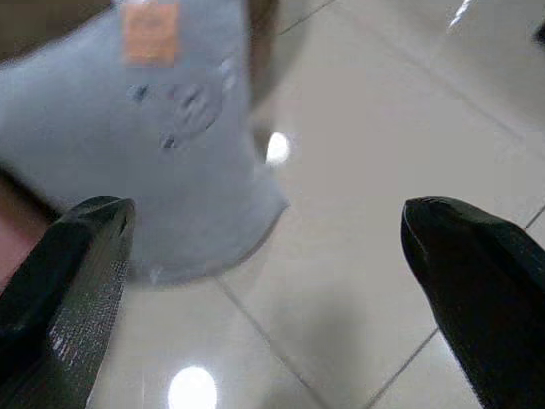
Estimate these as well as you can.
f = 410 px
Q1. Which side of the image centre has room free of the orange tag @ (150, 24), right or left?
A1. right

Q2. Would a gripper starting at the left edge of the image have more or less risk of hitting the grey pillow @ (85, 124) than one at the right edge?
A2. more

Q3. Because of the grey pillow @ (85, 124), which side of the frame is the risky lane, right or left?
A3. left

